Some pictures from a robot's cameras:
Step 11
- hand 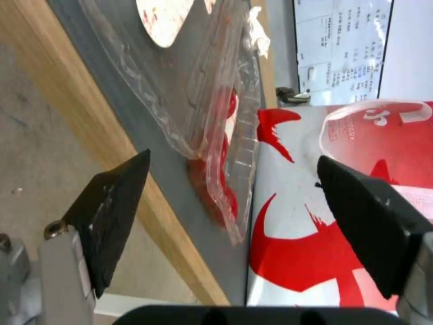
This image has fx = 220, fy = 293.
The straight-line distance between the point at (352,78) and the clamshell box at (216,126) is 337 cm.
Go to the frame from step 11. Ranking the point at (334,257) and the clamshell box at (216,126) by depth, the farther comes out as the point at (334,257).
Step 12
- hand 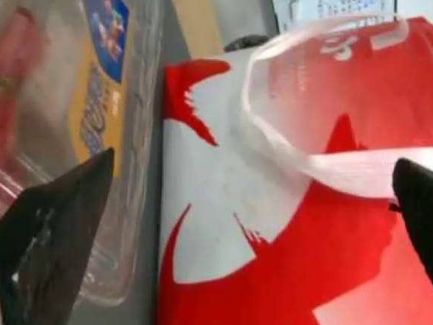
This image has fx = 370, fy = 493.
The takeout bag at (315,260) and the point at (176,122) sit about 18 cm from each other.
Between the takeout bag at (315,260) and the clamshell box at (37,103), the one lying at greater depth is the takeout bag.
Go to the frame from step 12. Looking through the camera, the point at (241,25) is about 374 cm away.
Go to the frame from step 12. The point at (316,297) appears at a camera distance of 26 cm.
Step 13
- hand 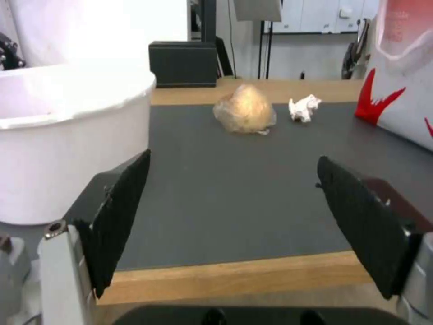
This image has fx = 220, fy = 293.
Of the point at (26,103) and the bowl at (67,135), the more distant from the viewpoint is the point at (26,103).
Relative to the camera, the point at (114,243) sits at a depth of 9 cm.
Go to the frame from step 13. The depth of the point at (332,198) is 11 cm.
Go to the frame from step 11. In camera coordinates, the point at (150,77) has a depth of 14 cm.
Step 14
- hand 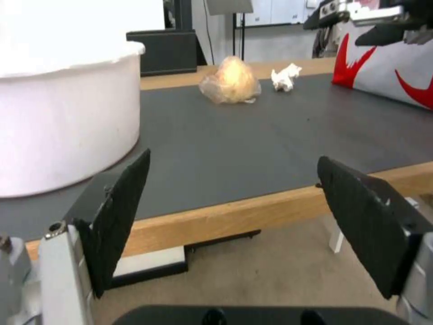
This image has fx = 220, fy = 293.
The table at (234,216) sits 20 cm from the camera.
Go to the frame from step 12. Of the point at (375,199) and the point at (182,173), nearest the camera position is the point at (375,199).
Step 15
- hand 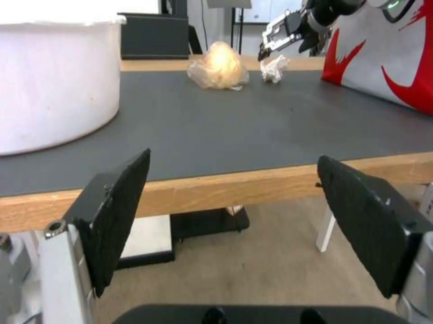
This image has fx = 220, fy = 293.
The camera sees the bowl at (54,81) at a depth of 20 cm.
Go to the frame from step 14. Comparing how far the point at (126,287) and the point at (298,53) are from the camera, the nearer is the point at (126,287).
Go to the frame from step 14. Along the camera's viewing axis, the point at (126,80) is 23 cm out.
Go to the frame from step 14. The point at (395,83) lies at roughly 38 cm from the camera.
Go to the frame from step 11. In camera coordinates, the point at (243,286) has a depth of 31 cm.
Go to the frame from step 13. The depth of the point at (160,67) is 66 cm.
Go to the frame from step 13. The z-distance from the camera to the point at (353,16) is 301 cm.
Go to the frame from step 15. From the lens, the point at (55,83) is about 20 cm away.
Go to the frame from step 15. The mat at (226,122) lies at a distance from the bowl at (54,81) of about 19 cm.
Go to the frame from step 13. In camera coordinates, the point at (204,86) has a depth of 69 cm.
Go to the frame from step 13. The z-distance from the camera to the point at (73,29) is 74 cm.
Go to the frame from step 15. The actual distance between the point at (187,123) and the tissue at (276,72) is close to 26 cm.
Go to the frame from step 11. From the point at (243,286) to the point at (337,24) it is 302 cm.
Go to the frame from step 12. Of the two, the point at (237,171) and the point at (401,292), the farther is the point at (237,171).
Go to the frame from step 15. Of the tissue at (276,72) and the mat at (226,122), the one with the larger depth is the tissue.
